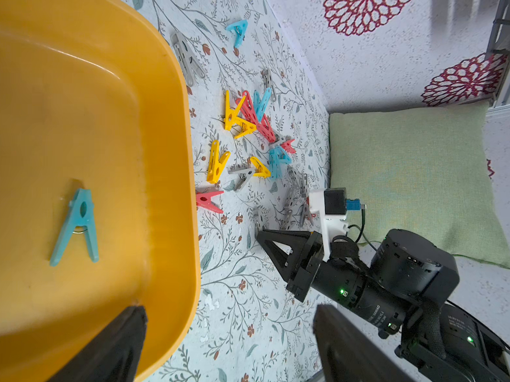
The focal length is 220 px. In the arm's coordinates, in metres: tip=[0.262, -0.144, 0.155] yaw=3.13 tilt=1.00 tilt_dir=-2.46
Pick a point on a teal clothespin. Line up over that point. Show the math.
Teal clothespin: at (80, 217)
Where the gripper would land: (105, 268)
Error right in the image ~ -0.022 m
Error up in the image ~ 0.041 m
Image right, in the arm's axes = (cos(yaw), sin(yaw)) = (cos(3.13), sin(3.13)) = (-1.000, 0.012)
Image up, in the arm's axes = (-sin(yaw), cos(yaw)) = (-0.012, -1.000)
Move = error right * image right + error up * image up = -0.022 * (-1.000, 0.012) + 0.041 * (-0.012, -1.000) = (0.022, -0.041) m
Target = tip + move = (0.262, -0.144) + (0.022, -0.041) = (0.284, -0.185) m
Length of the move = sqrt(0.022**2 + (-0.041)**2) = 0.047 m
Already lined up (within 0.02 m)? 0.047 >= 0.02, so no
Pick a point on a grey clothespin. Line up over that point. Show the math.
Grey clothespin: at (190, 65)
Where the gripper would land: (105, 268)
Error right in the image ~ 0.091 m
Error up in the image ~ 0.224 m
Image right, in the arm's axes = (cos(yaw), sin(yaw)) = (cos(3.13), sin(3.13)) = (-1.000, 0.012)
Image up, in the arm's axes = (-sin(yaw), cos(yaw)) = (-0.012, -1.000)
Move = error right * image right + error up * image up = 0.091 * (-1.000, 0.012) + 0.224 * (-0.012, -1.000) = (-0.094, -0.223) m
Target = tip + move = (0.262, -0.144) + (-0.094, -0.223) = (0.168, -0.367) m
Length of the move = sqrt((-0.094)**2 + (-0.223)**2) = 0.242 m
Already lined up (within 0.02 m)? 0.242 >= 0.02, so no
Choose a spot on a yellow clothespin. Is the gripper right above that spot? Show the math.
Yellow clothespin: at (216, 163)
Where the gripper would land: (105, 268)
Error right in the image ~ 0.131 m
Error up in the image ~ 0.109 m
Image right, in the arm's axes = (cos(yaw), sin(yaw)) = (cos(3.13), sin(3.13)) = (-1.000, 0.012)
Image up, in the arm's axes = (-sin(yaw), cos(yaw)) = (-0.012, -1.000)
Move = error right * image right + error up * image up = 0.131 * (-1.000, 0.012) + 0.109 * (-0.012, -1.000) = (-0.132, -0.107) m
Target = tip + move = (0.262, -0.144) + (-0.132, -0.107) = (0.130, -0.251) m
Length of the move = sqrt((-0.132)**2 + (-0.107)**2) = 0.170 m
Lined up (within 0.02 m)? 0.170 >= 0.02, so no
